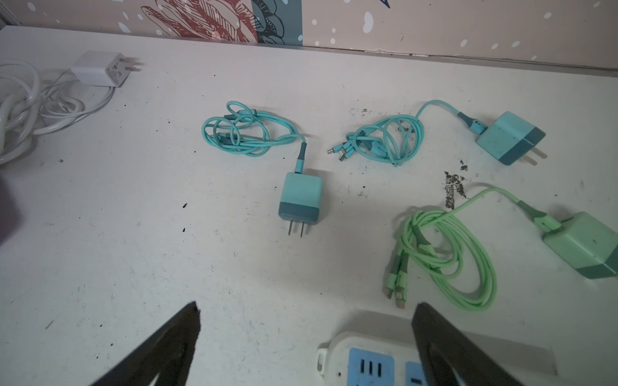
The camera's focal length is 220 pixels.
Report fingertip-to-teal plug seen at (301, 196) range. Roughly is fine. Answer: 14 centimetres
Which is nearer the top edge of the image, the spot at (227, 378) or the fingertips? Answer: the fingertips
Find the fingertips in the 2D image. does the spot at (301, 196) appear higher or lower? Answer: higher
